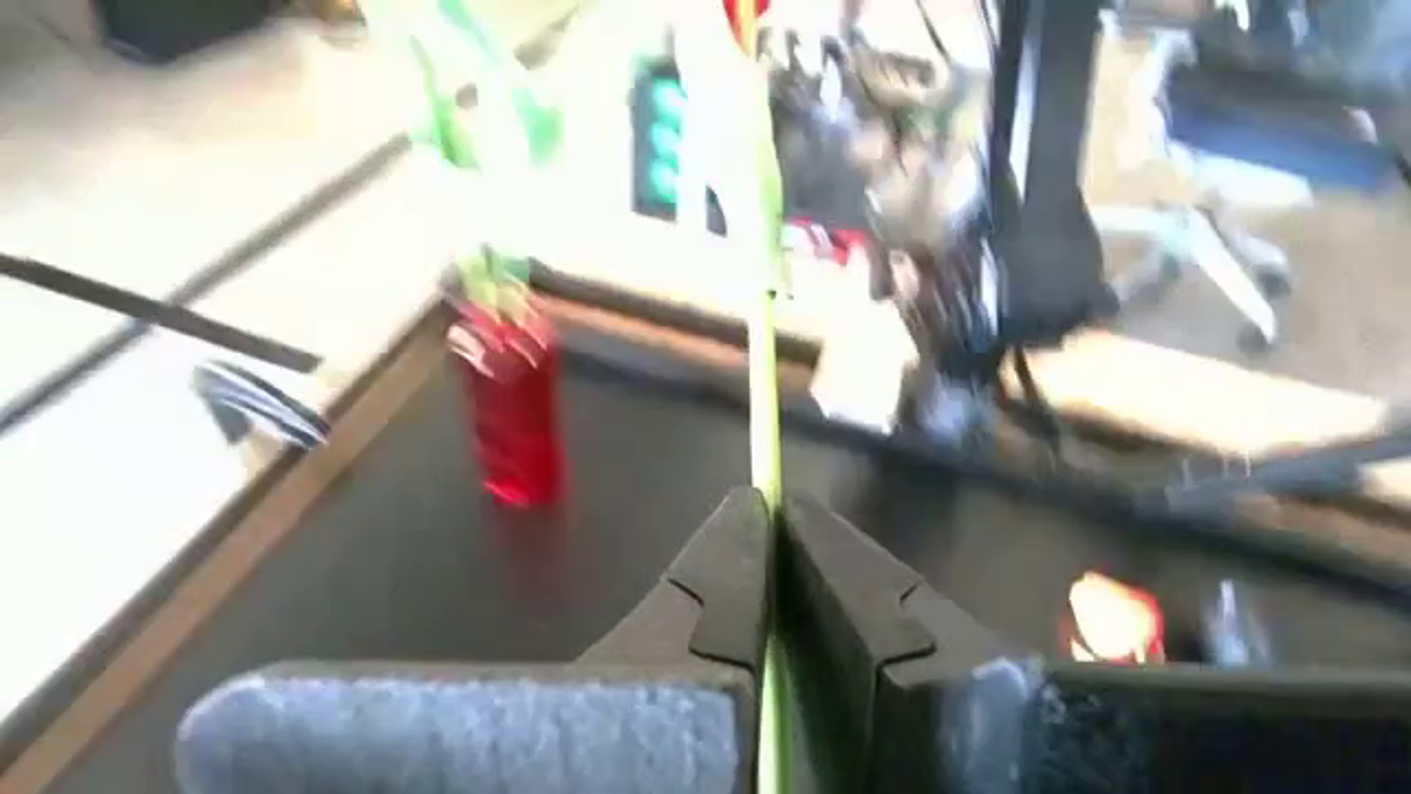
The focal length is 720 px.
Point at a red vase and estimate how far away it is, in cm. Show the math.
Pixel: (501, 349)
Opposite edges: (467, 406), (555, 401)
Size in pixels = sqrt((555 - 467)^2 + (406 - 401)^2) = 88 px
Actual size ≈ 4.6 cm
Depth = focal length * actual size / size in pixels = 720 * 4.6 / 88 = 37.6 cm
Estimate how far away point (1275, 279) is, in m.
2.12
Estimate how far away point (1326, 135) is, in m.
1.59
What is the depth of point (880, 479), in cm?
45.9
